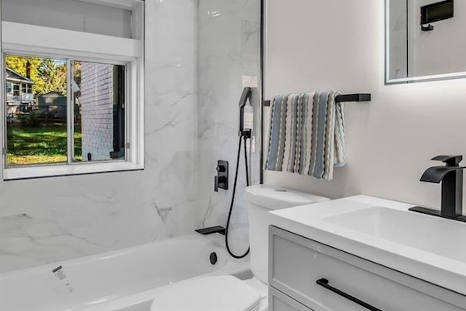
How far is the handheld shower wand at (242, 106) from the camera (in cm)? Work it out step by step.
Endpoints: (245, 87), (244, 135)
Physical size: about 28.7 cm
Size in the image = sqrt((245 - 244)^2 + (135 - 87)^2) = 48 px
Focal length: about 400 px
Distance from the camera = focal length * physical size / size in the image = 400 * 28.7 / 48 = 239.2 cm
